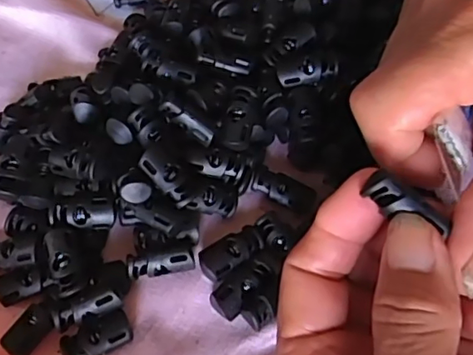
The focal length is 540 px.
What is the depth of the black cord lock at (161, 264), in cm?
22.2
